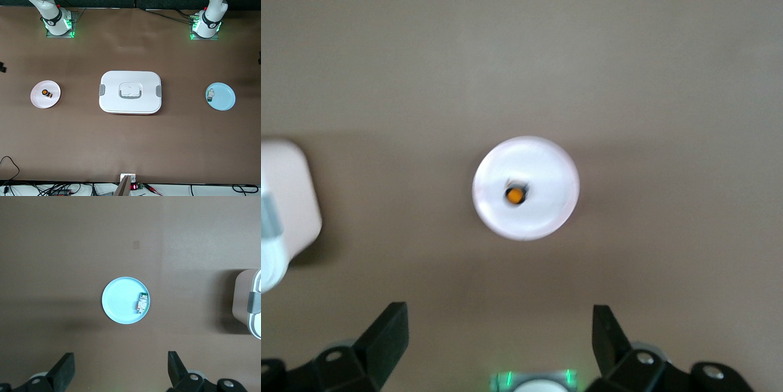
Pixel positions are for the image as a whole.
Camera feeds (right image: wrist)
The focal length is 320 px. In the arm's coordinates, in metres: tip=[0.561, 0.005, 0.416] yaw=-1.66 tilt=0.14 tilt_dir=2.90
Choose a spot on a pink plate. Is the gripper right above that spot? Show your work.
Pink plate: at (548, 210)
Going straight down, the gripper lands at: (520, 170)
Gap right in the image ≈ 0.051 m
Gap up in the image ≈ -0.076 m
Image right, in the arm's axes = (cos(yaw), sin(yaw)) = (cos(-1.66), sin(-1.66)) = (-0.089, -0.996)
Image up, in the arm's axes = (-sin(yaw), cos(yaw)) = (0.996, -0.089)
Move = gap right · image right + gap up · image up = 0.051 · (-0.089, -0.996) + (-0.076) · (0.996, -0.089) = (-0.080, -0.044) m
New position = tip + move = (0.561, 0.005) + (-0.080, -0.044) = (0.481, -0.039) m
Length of the move = √((-0.080)² + (-0.044)²) = 0.091 m
Lined up (within 0.02 m)? 0.091 ≥ 0.02, so no
